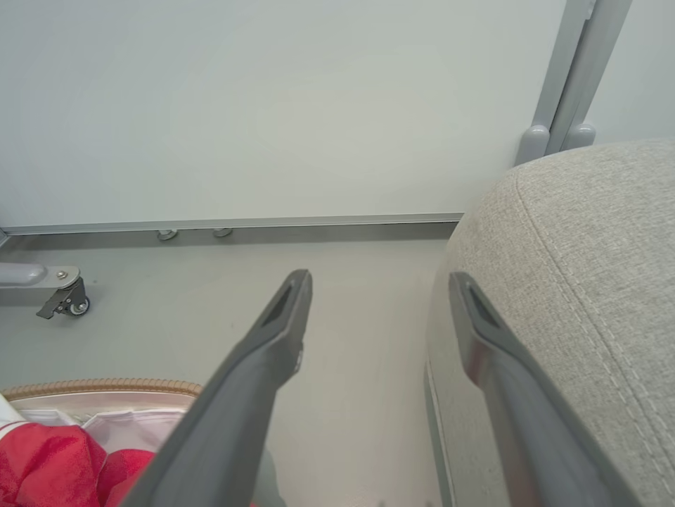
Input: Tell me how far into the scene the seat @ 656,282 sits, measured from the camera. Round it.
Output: 14 cm.
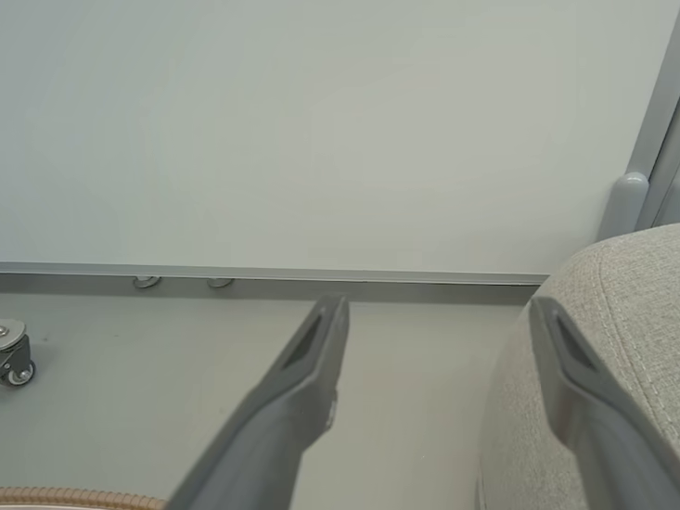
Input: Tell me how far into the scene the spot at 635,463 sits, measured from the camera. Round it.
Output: 6 cm.
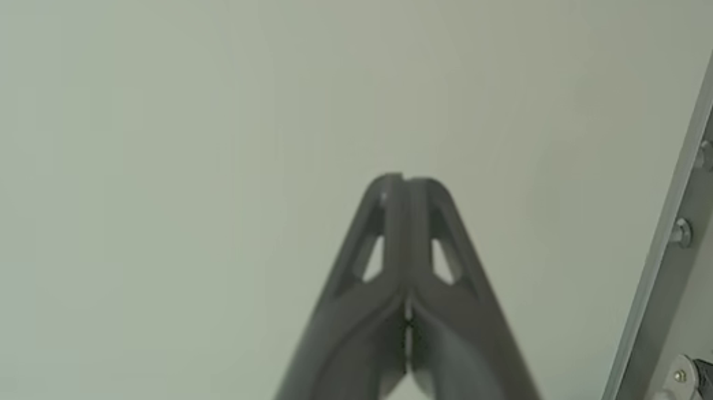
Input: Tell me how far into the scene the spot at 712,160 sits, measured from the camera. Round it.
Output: 78 cm.
